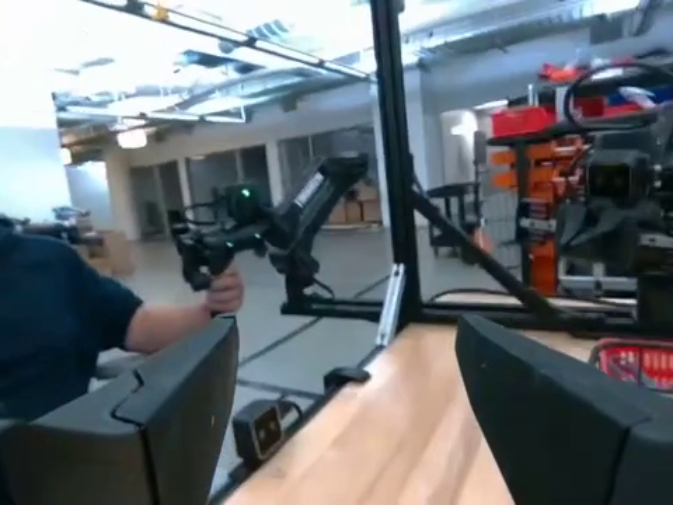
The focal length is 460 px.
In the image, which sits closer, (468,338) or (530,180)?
(468,338)

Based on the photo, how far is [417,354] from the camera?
67.4cm

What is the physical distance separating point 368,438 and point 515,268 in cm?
250.1

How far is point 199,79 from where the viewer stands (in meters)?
5.023

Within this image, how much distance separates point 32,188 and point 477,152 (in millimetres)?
4690

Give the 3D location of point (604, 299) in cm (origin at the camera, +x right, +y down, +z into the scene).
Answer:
(46.2, 8.1, 81.2)

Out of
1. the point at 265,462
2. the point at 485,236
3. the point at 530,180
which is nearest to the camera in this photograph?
the point at 265,462

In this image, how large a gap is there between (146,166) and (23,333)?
16.025 feet

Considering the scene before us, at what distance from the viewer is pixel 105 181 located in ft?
16.122

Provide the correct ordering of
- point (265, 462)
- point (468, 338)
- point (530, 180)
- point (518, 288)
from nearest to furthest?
point (468, 338) → point (265, 462) → point (518, 288) → point (530, 180)

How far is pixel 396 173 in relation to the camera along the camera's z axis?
76.6 cm

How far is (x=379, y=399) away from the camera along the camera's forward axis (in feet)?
1.824

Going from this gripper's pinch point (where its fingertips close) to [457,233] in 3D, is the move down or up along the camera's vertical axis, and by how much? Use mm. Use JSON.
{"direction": "up", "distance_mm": 50}

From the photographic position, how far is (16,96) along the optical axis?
429.0 centimetres

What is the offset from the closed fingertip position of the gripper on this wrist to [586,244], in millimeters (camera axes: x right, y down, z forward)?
(254, -27, 372)

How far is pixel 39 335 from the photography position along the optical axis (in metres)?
0.633

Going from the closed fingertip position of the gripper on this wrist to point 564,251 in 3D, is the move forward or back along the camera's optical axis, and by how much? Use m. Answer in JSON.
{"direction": "forward", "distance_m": 0.365}

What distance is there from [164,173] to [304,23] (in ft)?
7.352

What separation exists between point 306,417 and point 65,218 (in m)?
4.969

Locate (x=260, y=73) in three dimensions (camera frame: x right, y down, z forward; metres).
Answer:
(-0.888, -2.062, 5.165)

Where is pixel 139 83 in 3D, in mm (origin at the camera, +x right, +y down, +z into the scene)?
(-2183, -1870, 4842)

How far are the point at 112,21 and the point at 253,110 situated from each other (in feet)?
5.541

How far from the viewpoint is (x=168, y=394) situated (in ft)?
0.212

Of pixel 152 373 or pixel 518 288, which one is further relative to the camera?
pixel 518 288

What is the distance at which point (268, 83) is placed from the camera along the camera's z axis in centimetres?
518.9

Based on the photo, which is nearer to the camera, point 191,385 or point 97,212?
point 191,385

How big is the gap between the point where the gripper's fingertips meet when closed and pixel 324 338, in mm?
2966
